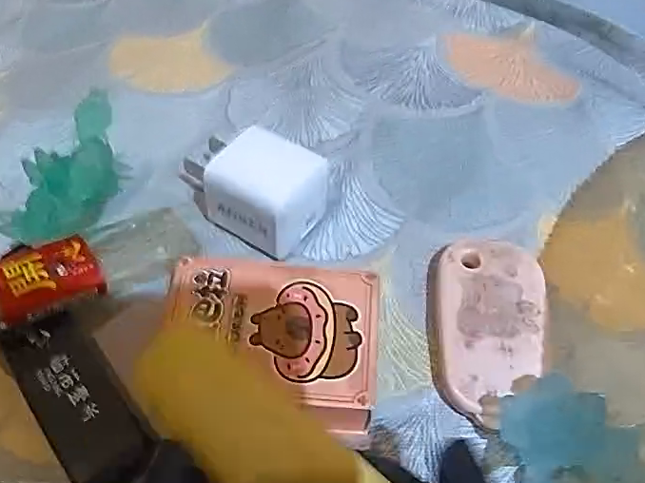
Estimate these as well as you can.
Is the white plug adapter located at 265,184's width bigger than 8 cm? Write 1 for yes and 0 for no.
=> 0
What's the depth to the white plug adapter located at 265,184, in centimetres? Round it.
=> about 16 cm
